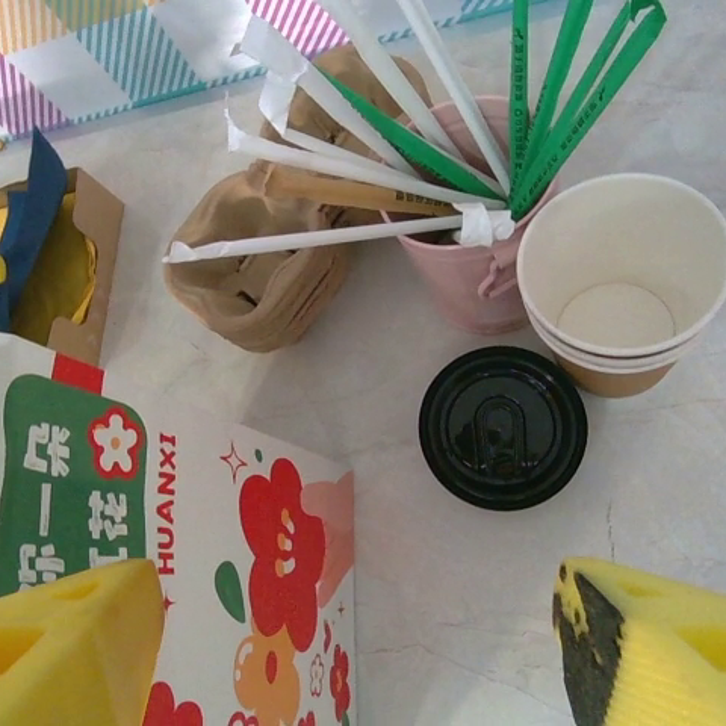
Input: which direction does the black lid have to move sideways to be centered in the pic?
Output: Left
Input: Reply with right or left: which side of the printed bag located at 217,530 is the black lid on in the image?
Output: Right
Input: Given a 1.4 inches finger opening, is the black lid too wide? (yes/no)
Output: Yes
